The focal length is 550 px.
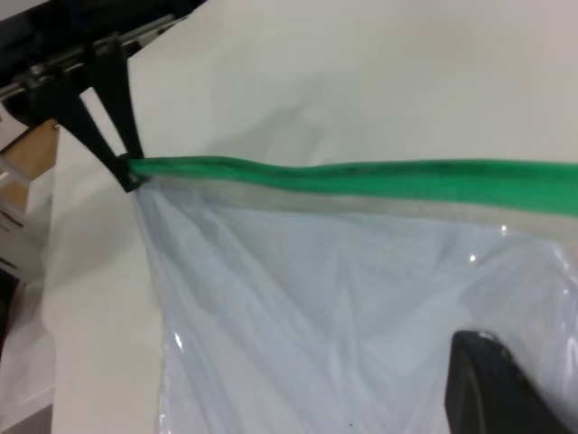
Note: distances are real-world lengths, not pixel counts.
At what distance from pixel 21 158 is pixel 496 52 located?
150.8 cm

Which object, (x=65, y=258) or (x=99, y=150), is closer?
(x=99, y=150)

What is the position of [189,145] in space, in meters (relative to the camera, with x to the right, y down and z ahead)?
(-0.088, -0.071, 0.507)

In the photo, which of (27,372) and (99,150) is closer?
(99,150)

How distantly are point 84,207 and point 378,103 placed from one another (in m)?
0.332

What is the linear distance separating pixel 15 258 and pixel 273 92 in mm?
869

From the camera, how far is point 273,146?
1.410 feet

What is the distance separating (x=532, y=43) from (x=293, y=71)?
0.195 metres

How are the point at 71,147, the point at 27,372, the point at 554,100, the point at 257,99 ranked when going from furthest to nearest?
the point at 27,372, the point at 71,147, the point at 257,99, the point at 554,100

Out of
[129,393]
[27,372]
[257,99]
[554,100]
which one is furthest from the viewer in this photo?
[27,372]

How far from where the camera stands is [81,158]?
0.618 meters

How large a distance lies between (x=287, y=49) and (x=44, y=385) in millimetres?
757

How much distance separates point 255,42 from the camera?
534 millimetres

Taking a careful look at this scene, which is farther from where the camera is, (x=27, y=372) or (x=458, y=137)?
(x=27, y=372)

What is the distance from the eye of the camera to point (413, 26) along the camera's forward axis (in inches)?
15.87

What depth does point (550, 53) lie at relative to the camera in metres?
0.324

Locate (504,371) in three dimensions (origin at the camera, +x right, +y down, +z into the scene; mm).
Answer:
(41, 28, 102)

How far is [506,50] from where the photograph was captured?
1.126ft

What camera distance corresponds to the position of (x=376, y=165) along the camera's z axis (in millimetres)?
360

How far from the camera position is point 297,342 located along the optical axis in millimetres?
325

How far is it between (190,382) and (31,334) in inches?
32.39

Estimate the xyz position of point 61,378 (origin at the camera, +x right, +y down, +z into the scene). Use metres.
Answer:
(-0.178, 0.126, 0.444)

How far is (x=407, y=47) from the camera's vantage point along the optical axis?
1.296ft
